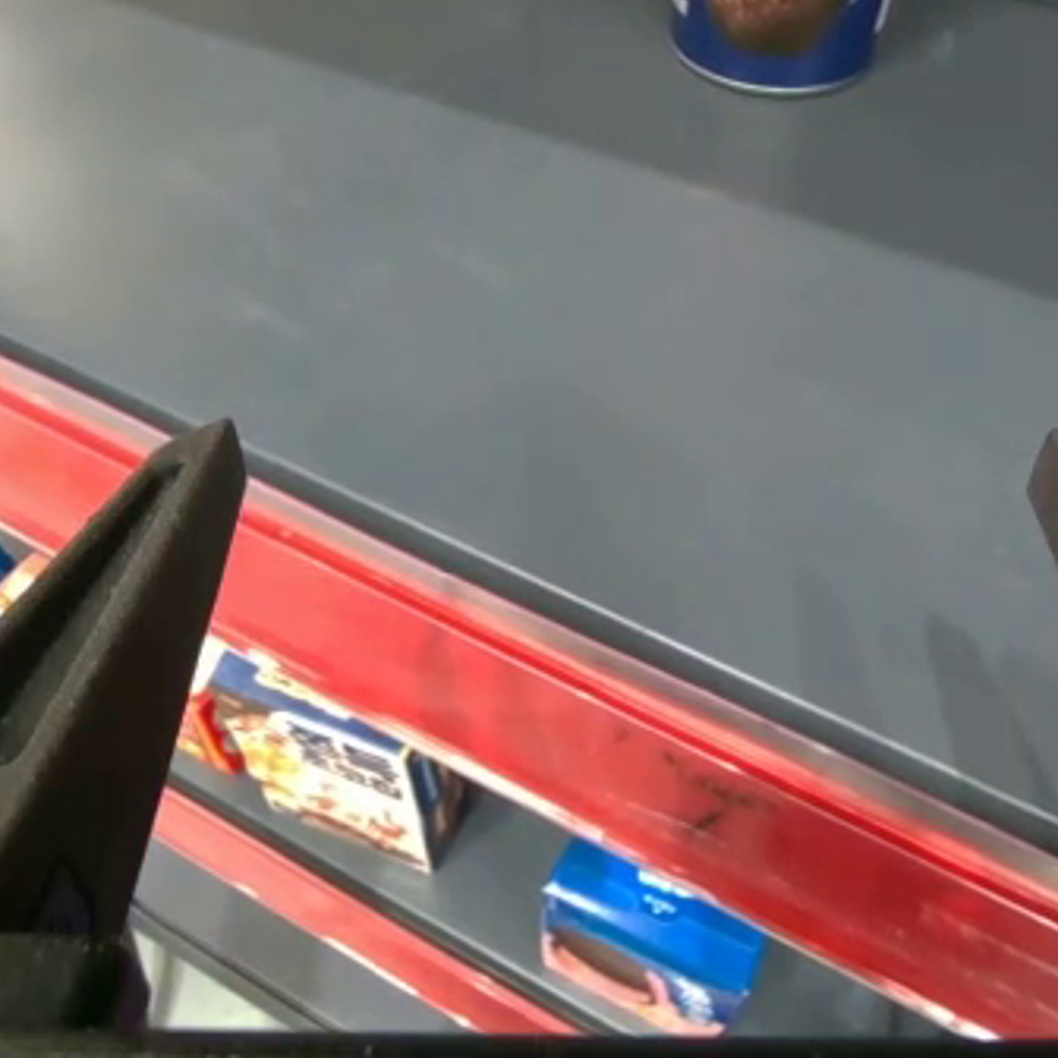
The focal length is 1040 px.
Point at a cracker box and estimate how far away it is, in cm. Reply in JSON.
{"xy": [643, 943], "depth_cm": 44.4}
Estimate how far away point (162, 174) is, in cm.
30.4
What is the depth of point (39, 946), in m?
0.063
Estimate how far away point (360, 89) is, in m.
0.331
